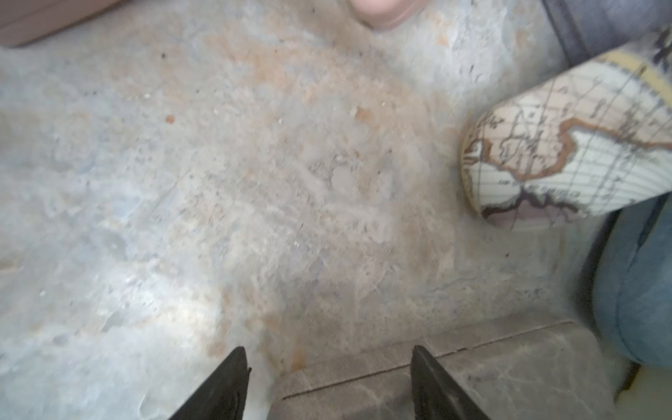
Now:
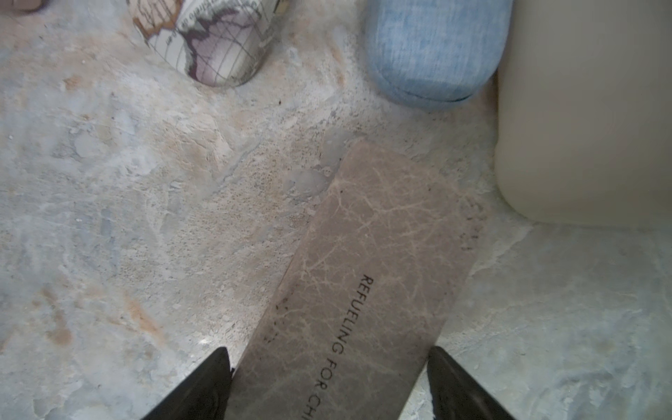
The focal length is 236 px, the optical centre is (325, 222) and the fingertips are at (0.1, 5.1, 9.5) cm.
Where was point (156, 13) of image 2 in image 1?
[516, 160]
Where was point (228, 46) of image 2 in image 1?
[543, 222]
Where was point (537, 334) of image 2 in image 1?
out of view
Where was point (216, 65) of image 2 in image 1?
[518, 224]
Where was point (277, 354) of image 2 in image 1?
out of view
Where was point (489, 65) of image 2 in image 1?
out of view
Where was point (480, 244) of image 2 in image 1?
out of view
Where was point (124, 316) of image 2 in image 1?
[285, 361]
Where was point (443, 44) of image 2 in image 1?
out of view
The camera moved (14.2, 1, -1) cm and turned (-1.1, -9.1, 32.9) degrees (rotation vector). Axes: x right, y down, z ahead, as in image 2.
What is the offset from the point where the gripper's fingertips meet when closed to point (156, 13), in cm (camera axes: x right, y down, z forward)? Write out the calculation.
In image 1: (516, 160)
Lens distortion: small
Without the rotation = (516, 160) rotated by (1.1, 9.1, -32.9) degrees = (507, 27)
Disparity in x = 507 − 156 = 351 px
Pixels from centre = 507 − 325 = 182 px
Depth = (focal length × move right − pixels from centre × move ahead) ÷ disparity = (236 × 14.2 − 182 × (-1)) ÷ 351 = (3351.2 − (-182)) ÷ 351 = 3533.2 ÷ 351 = 10.1 cm
Right of the camera ≈ -7.2 cm
Down from the camera ≈ -8.4 cm
Offset = (right, down, depth) − fingertips = (-7.2, -8.4, 10.1) − (0.1, 5.1, 9.5) = (-7.3, -13.5, 0.6) cm
Between the fingers? no
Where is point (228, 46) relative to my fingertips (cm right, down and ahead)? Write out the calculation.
In image 1: (543, 222)
Lens distortion: small
Without the rotation = (543, 222) rotated by (1.1, 9.1, -32.9) degrees = (579, 65)
Disparity in x = 579 − 228 = 351 px
Pixels from centre = 579 − 325 = 254 px
Depth = (focal length × move right − pixels from centre × move ahead) ÷ disparity = (236 × 14.2 − 254 × (-1)) ÷ 351 = (3351.2 − (-254)) ÷ 351 = 3605.2 ÷ 351 = 10.3 cm
Right of the camera ≈ -4.3 cm
Down from the camera ≈ -7.2 cm
Offset = (right, down, depth) − fingertips = (-4.3, -7.2, 10.3) − (0.1, 5.1, 9.5) = (-4.4, -12.3, 0.8) cm
Between the fingers? no
